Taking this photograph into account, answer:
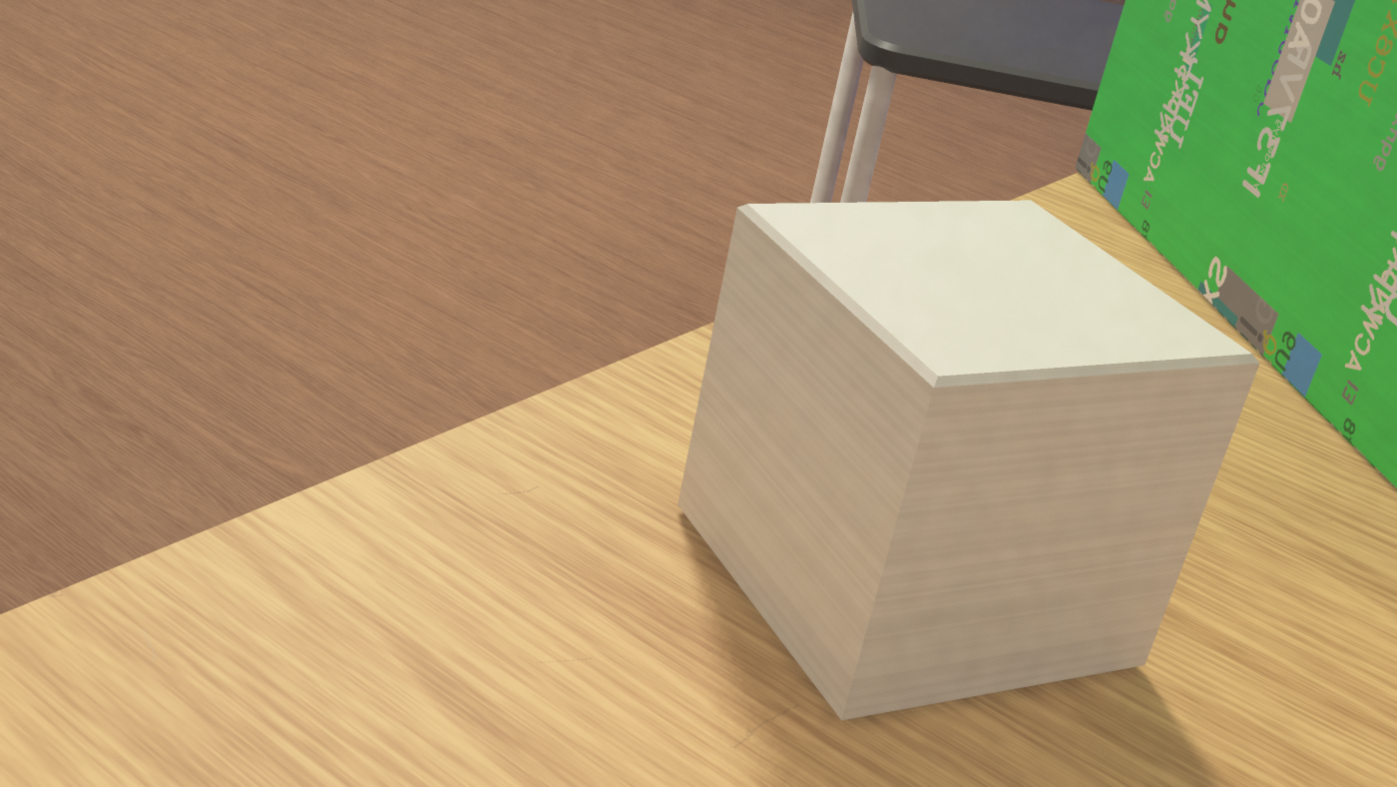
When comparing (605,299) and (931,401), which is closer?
(931,401)

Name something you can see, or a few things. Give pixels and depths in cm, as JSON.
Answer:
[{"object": "cube", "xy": [952, 445], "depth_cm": 19.5}]

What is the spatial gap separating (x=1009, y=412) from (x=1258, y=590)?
88 mm

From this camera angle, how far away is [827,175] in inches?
86.20

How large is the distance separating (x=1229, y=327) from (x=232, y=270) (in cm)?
179.9

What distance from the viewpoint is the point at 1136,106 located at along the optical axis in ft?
1.331

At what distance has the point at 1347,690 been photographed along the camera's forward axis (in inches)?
9.45

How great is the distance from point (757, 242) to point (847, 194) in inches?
63.00

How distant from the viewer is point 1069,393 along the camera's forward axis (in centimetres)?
19.9

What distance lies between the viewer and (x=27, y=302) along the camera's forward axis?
185.0 centimetres

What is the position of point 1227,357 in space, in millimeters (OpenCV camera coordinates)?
(68, -5, 210)

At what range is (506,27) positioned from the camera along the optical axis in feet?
10.229

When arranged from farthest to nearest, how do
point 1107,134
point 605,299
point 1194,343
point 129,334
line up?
point 605,299, point 129,334, point 1107,134, point 1194,343

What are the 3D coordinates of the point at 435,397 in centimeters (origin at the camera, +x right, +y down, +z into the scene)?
(-29.5, 0.5, 182.2)

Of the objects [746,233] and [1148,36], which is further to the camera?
[1148,36]

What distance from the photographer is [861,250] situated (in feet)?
0.719

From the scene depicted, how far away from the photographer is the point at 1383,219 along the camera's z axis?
0.309 m

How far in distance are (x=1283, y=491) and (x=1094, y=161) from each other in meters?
0.154
